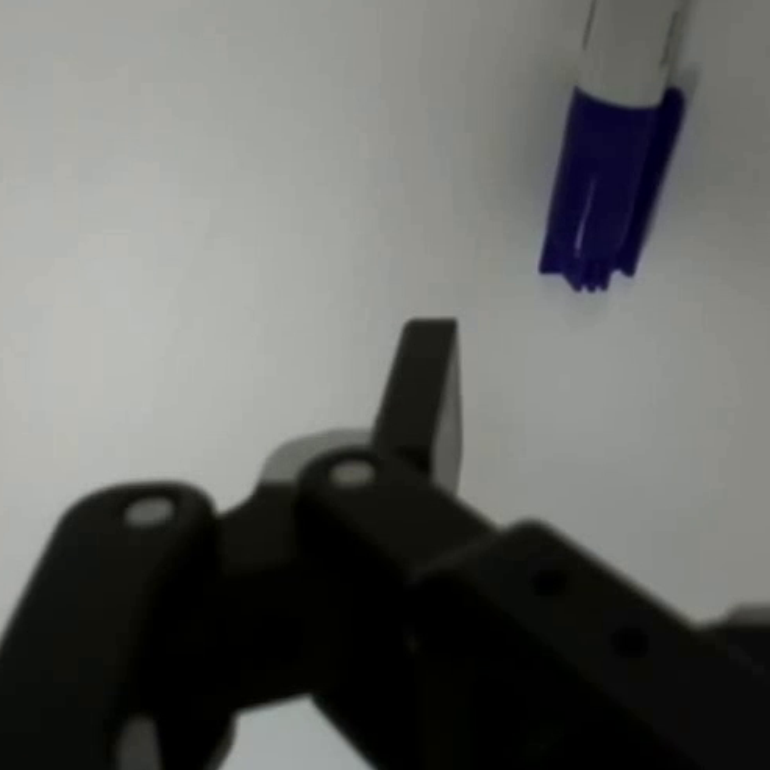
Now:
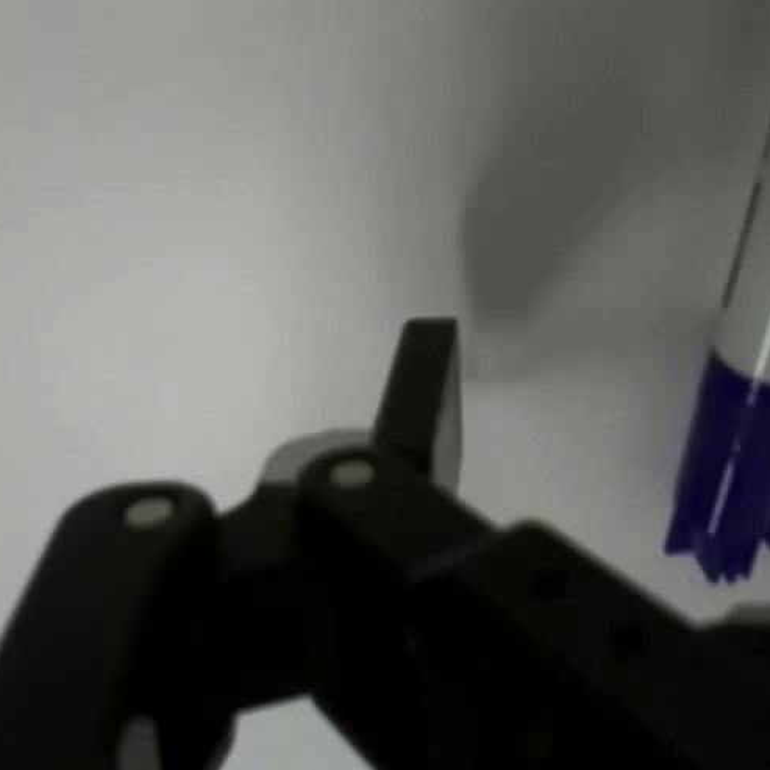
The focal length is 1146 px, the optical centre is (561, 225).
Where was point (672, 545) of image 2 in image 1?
[544, 276]
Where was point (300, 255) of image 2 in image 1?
[236, 17]
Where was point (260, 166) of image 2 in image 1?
out of view
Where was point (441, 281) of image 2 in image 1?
[354, 43]
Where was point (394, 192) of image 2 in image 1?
out of view
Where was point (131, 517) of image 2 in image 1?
on the gripper
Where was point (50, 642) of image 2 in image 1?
on the gripper
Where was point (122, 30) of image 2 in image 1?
out of view
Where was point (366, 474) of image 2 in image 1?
on the gripper
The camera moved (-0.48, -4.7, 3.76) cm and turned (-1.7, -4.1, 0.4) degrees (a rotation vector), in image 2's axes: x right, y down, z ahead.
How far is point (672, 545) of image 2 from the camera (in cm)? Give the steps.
In image 1: (544, 276)
Lens distortion: small
Without the rotation = (544, 276) rotated by (1.7, 4.1, -0.4) degrees = (626, 242)
Parallax in y = 242 - 545 = -303 px
Pixels from centre = 242 - 225 = 17 px
Depth = (focal length * move down - pixels from centre * move ahead) / parallax = (1146 * (-4.7) - 17 * 3.76) / (-303) = (-5386.2 - 63.92) / (-303) = -5450.12 / (-303) = 18.0 cm
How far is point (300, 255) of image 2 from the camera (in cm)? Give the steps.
In image 1: (236, 17)
Lens distortion: small
Without the rotation = (236, 17) rotated by (1.7, 4.1, -0.4) degrees = (320, -12)
Parallax in y = -12 - 255 = -267 px
Pixels from centre = -12 - 225 = -237 px
Depth = (focal length * move down - pixels from centre * move ahead) / parallax = (1146 * (-4.7) - (-237) * 3.76) / (-267) = (-5386.2 - (-891.12)) / (-267) = -4495.08 / (-267) = 16.8 cm
